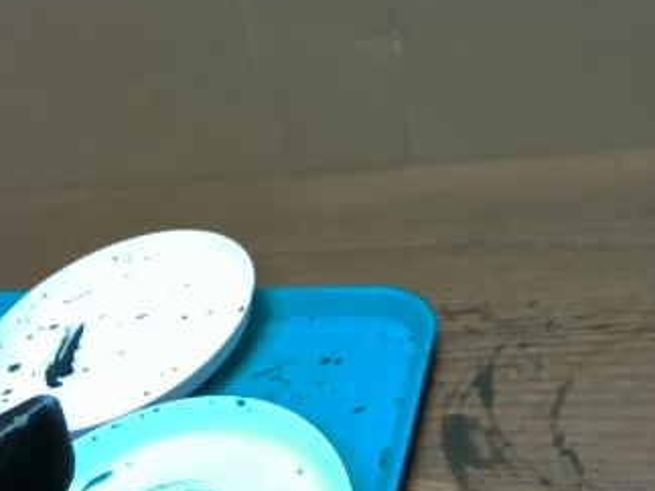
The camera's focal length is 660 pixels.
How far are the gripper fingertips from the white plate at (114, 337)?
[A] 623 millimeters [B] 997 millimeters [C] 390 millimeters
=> [C]
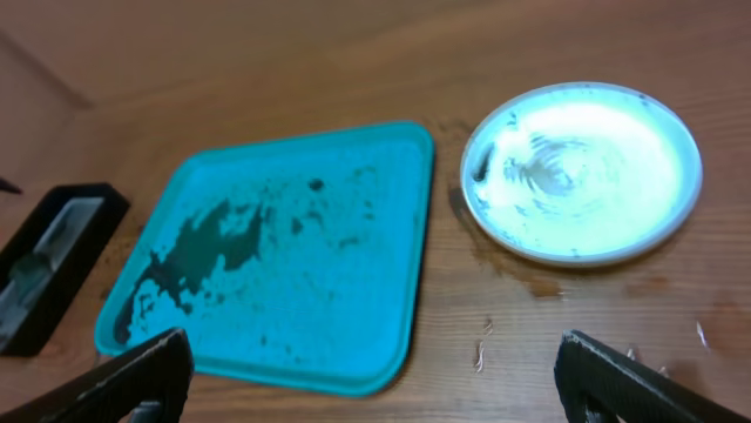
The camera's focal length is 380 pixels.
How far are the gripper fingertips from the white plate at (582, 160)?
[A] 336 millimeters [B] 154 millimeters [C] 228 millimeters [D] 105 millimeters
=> [A]
